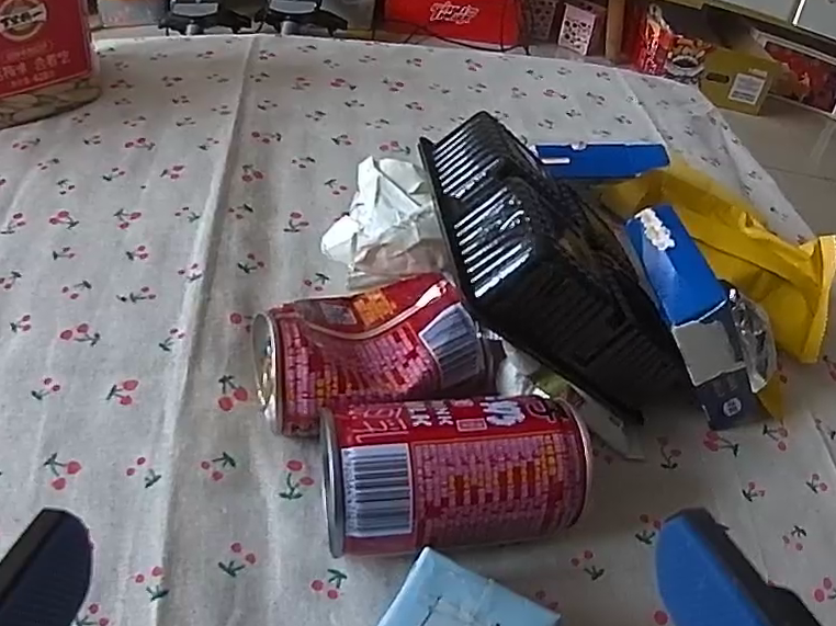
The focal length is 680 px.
Question: If the red milk-drink can at (414, 476) and the red label at (24, 35) swapped places, which way would the red label at (24, 35) have to move across the image, right or left?
Answer: Right

Question: If you pan a magnifier downward starting at the photo's top edge, which of the red milk-drink can at (414, 476) or the red label at (24, 35) does it pass over first?
Answer: The red label

Question: Switching sharp focus from the red milk-drink can at (414, 476) to the red label at (24, 35), should the focus distance move farther or nearer?
Answer: Farther

Question: From the camera's view, does putting your hand on the left side of the red milk-drink can at (414, 476) and pushing move the red milk-drink can at (414, 476) toward the red label at (24, 35)?
Answer: No

Question: Advising a photographer using on-camera flash on two matching objects: which risks being overexposed, the red milk-drink can at (414, 476) or the red label at (24, 35)?
Answer: The red milk-drink can

